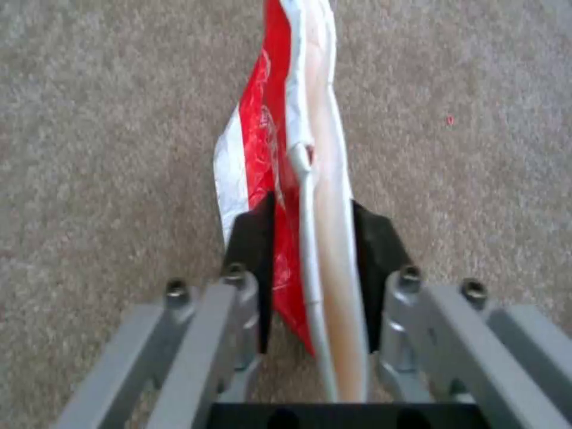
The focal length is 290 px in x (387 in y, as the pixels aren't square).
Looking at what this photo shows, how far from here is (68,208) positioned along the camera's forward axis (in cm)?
14.6

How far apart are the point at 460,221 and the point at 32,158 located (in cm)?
26.1

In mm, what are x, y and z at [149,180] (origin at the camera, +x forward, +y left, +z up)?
(160, 76, 15)

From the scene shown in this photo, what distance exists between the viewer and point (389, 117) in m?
0.214

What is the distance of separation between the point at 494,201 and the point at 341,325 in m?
0.185

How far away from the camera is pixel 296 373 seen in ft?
0.494

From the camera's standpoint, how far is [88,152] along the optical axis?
0.509 feet

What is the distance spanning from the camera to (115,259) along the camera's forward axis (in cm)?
14.5

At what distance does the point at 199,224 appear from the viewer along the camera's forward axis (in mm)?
160

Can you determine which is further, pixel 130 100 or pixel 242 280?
pixel 130 100

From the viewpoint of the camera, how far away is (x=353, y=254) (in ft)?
0.327

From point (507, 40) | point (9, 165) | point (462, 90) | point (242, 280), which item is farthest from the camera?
point (507, 40)

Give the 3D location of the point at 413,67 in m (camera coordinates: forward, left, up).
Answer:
(0.235, -0.104, 0.091)

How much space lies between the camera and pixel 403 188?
0.653 feet

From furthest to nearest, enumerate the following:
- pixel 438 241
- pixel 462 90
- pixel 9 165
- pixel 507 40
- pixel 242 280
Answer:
pixel 507 40, pixel 462 90, pixel 438 241, pixel 9 165, pixel 242 280

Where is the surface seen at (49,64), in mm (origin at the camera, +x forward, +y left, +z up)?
(163, 134, 64)

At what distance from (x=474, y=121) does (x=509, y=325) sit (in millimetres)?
208

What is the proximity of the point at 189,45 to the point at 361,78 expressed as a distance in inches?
4.87

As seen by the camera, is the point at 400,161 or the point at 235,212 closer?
the point at 235,212

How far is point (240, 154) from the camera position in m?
0.160

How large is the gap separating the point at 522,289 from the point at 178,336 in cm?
23.0

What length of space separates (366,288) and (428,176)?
14.2cm

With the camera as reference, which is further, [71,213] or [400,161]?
[400,161]
